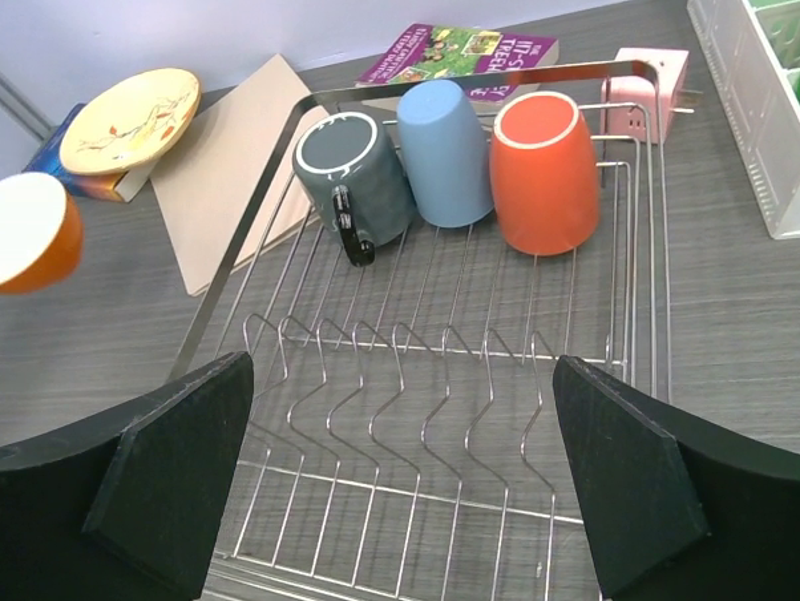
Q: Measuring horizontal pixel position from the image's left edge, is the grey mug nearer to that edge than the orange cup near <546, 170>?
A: Yes
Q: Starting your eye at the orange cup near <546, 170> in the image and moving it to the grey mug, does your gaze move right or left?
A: Left
